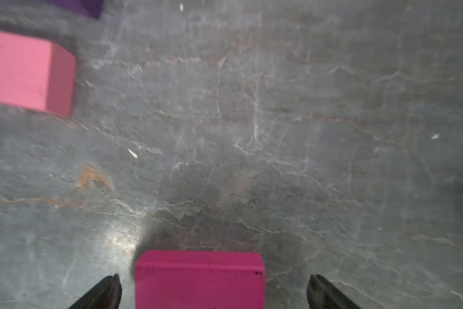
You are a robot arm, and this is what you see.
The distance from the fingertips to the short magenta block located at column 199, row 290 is 1 cm.
